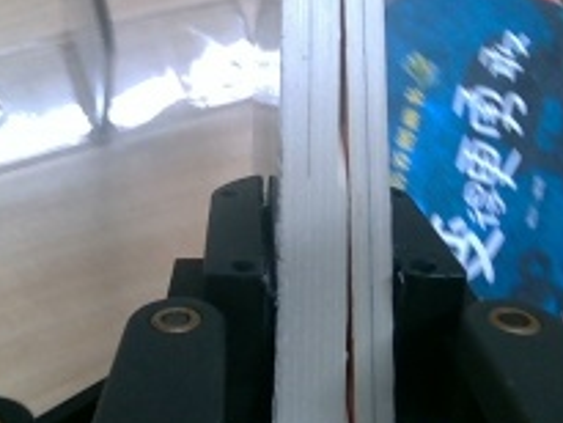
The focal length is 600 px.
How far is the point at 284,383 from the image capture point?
0.08 m

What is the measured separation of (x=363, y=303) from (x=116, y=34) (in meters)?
0.21

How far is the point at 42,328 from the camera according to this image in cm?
23.7

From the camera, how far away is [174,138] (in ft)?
0.84

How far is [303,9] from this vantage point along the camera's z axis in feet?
0.30

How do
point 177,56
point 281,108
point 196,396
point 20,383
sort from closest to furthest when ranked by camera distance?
point 196,396, point 281,108, point 20,383, point 177,56

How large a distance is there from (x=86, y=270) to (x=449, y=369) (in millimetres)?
190

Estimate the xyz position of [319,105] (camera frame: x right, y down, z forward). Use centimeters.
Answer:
(0.5, -1.5, 8.8)

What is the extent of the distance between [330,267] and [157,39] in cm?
20.2

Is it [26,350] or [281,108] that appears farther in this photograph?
[26,350]

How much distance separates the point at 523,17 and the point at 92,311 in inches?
9.09

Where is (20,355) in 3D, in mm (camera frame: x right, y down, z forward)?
(-106, 58, 234)

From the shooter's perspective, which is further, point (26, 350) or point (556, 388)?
point (26, 350)

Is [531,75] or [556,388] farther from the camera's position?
[531,75]

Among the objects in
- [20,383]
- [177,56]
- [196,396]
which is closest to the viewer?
[196,396]

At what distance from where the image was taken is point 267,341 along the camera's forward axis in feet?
0.27

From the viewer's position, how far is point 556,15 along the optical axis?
11.14 inches

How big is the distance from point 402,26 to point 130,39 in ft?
0.38

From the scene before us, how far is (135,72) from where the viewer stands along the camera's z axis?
25.3 cm

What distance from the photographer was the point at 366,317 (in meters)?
0.08

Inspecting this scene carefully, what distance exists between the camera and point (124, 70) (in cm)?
25.2

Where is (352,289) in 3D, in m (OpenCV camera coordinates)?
(0.010, 0.011, 0.083)

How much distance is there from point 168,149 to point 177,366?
19.8 centimetres
